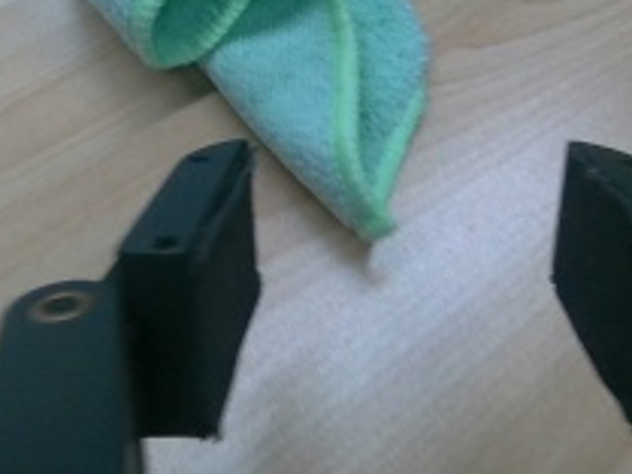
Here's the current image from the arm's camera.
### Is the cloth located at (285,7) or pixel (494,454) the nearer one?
That's pixel (494,454).

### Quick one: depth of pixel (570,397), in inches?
Depth: 5.8 in.

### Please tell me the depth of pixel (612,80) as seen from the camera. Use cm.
18.7 cm, roughly.

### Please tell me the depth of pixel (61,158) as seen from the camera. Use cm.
17.9 cm from the camera.

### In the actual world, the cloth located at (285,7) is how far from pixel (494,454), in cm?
It's about 12.8 cm.

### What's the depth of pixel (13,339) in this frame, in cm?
Pixel (13,339) sits about 7.4 cm away.

